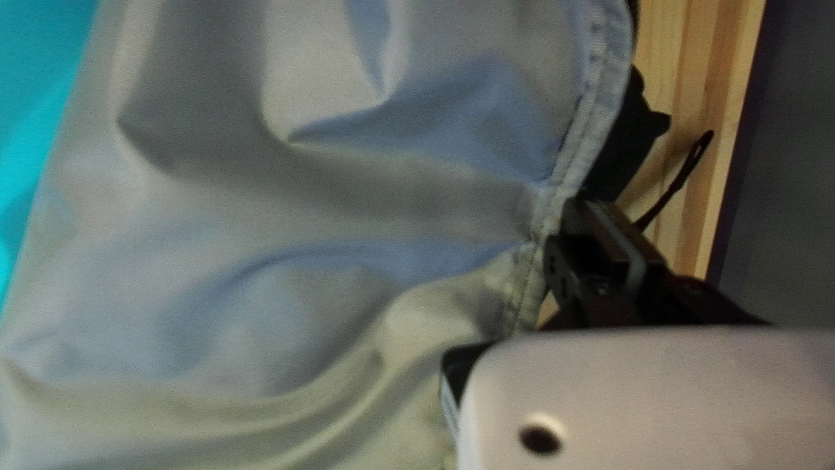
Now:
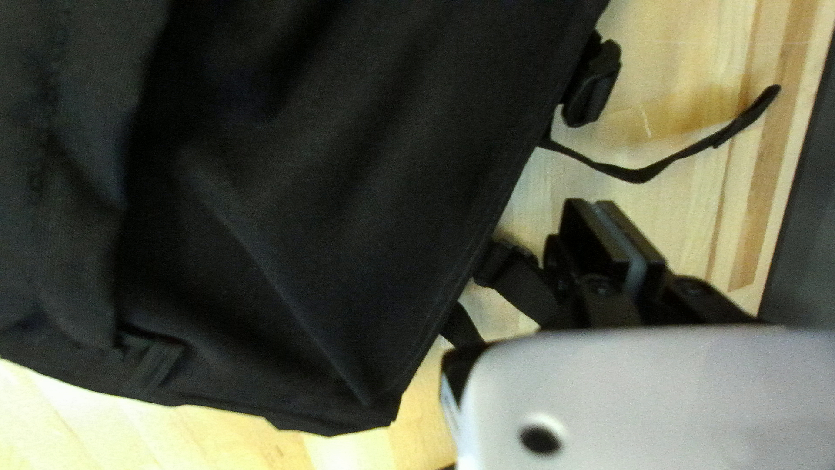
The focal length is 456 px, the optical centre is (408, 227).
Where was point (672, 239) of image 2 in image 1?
hidden
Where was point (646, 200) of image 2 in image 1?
hidden
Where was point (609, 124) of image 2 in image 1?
hidden
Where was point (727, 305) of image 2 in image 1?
on the gripper
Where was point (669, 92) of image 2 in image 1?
hidden
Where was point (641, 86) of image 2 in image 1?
hidden
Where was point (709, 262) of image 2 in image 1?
hidden
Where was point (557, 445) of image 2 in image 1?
on the gripper
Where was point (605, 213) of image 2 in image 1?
on the gripper
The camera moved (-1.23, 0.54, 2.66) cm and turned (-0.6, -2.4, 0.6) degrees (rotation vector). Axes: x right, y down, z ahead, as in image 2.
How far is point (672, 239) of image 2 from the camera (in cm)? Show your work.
Same point in image 1: hidden, so can't triangulate
Estimated depth ≈ 34.1 cm
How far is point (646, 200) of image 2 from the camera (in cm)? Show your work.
Same point in image 1: hidden, so can't triangulate
Estimated depth ≈ 31.6 cm
